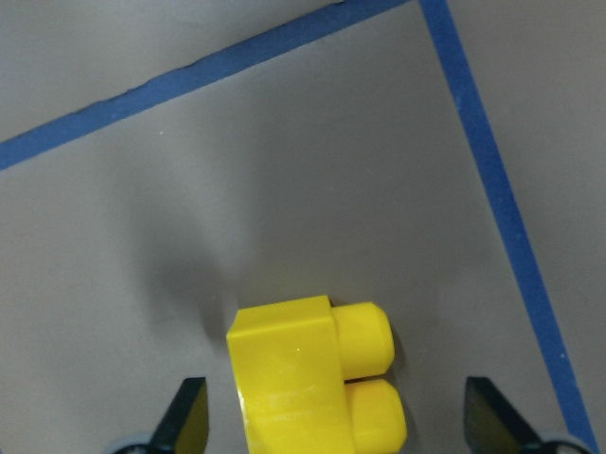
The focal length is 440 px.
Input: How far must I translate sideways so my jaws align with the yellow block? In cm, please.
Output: From here, 1.6 cm left.
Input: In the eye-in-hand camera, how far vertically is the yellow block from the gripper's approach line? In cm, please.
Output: That's 1.6 cm up, gripper frame.
